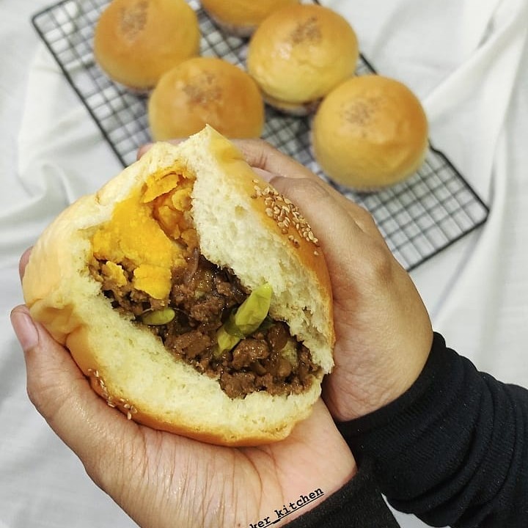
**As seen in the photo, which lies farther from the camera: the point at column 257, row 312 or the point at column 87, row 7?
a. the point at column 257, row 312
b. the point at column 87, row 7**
b.

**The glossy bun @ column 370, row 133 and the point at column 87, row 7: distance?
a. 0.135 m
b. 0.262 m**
b.

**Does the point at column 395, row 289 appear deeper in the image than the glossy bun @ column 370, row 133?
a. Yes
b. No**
b.

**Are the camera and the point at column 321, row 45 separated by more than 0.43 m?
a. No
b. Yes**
b.

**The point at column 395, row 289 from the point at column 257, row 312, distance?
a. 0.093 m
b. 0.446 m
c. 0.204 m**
a.

